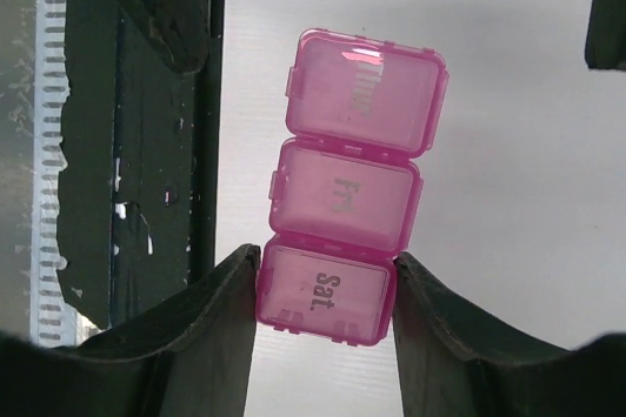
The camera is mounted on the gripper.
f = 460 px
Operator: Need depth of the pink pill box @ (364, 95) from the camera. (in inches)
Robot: 5 inches.
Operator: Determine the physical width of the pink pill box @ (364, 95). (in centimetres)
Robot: 4 centimetres.
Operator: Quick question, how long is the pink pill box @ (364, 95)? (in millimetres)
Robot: 84 millimetres.
